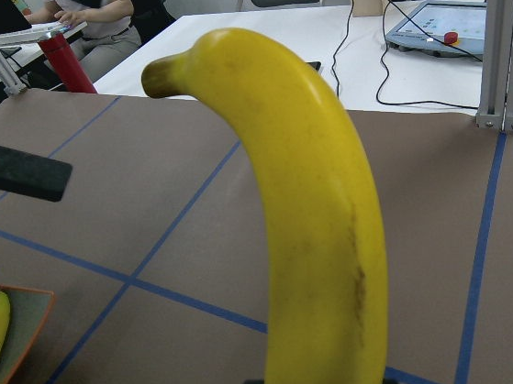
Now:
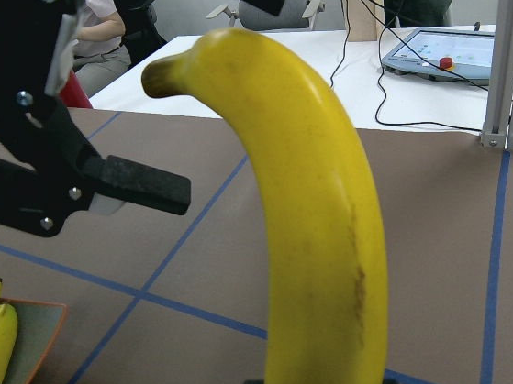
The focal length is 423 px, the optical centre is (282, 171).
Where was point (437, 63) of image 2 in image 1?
[441, 38]
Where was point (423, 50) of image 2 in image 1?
[429, 25]
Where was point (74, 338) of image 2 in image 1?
[66, 323]
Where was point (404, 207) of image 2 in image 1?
[393, 192]
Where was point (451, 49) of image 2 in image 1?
[457, 23]
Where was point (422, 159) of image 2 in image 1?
[415, 142]
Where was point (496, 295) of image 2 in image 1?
[480, 284]
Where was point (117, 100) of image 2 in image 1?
[122, 83]
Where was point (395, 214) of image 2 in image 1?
[384, 200]
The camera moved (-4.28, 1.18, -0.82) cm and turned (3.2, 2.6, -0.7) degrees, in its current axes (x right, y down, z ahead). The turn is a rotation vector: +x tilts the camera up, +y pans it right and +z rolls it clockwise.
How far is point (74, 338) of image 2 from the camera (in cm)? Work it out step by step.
In image 1: (66, 323)
Lens distortion: small
Without the rotation = (66, 323) rotated by (-3.2, -2.6, 0.7) degrees = (34, 352)
Parallax in x = 34 - 74 = -40 px
Pixels from centre = 34 - 282 = -248 px
Depth = (focal length · move right - pixels from centre · move ahead) / parallax = (423 · (-4.28) - (-248) · (-0.82)) / (-40) = (-1810.44 - 203.36) / (-40) = -2013.8 / (-40) = 50.3 cm
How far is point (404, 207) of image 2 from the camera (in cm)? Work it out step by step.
In image 1: (393, 192)
Lens distortion: small
Without the rotation = (393, 192) rotated by (-3.2, -2.6, 0.7) degrees = (373, 217)
Parallax in x = 373 - 404 = -31 px
Pixels from centre = 373 - 282 = 91 px
Depth = (focal length · move right - pixels from centre · move ahead) / parallax = (423 · (-4.28) - 91 · (-0.82)) / (-31) = (-1810.44 - (-74.62)) / (-31) = -1735.82 / (-31) = 56.0 cm
